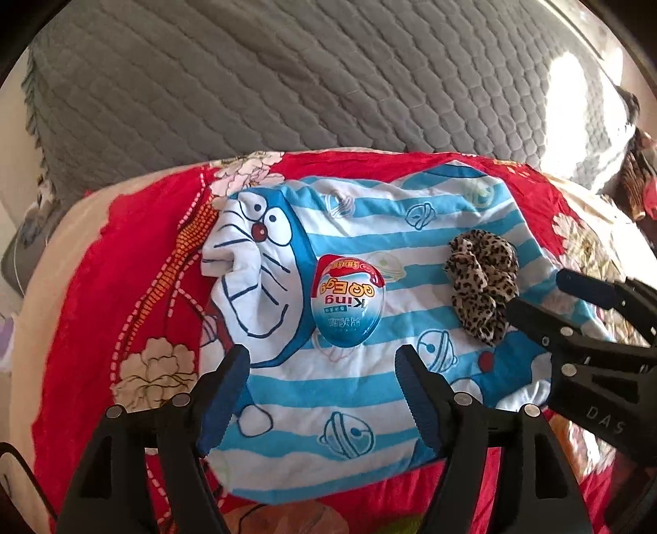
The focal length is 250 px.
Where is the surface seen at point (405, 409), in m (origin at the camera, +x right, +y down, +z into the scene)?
(0.058, 0.094, 0.158)

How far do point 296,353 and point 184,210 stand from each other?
0.711 feet

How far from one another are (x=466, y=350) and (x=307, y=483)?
159mm

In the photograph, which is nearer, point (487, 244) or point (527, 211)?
point (487, 244)

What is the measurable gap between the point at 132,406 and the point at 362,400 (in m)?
0.184

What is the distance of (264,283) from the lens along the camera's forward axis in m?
0.212

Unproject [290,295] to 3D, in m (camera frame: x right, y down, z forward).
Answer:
(-0.029, 0.015, 0.214)

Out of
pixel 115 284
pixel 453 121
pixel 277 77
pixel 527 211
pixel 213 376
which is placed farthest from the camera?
pixel 453 121

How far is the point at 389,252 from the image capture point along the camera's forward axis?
241 mm

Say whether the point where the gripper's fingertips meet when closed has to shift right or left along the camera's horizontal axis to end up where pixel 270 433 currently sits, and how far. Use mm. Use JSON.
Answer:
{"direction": "left", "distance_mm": 33}

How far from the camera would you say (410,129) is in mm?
397

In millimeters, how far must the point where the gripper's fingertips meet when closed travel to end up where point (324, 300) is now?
43

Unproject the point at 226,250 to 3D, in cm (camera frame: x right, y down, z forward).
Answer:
(-7.4, -2.1, 18.0)

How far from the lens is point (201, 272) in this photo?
20.8 cm

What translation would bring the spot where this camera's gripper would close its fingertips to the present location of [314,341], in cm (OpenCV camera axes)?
(-0.7, 1.3, 5.9)

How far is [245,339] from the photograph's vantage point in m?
0.176

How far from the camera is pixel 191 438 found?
5.5cm

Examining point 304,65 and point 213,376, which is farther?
point 304,65

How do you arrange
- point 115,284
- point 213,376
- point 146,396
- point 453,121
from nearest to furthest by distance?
point 213,376 < point 146,396 < point 115,284 < point 453,121

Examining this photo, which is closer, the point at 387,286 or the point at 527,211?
the point at 387,286

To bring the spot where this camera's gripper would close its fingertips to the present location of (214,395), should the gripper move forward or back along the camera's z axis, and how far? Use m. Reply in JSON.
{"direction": "back", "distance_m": 0.056}

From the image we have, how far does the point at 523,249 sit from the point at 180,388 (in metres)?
0.342

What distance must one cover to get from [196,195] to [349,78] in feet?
1.012

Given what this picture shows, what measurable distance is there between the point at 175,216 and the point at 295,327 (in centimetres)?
20.0

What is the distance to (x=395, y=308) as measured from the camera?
0.207 metres

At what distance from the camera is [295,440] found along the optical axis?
0.129 m

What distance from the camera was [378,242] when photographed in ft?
0.804
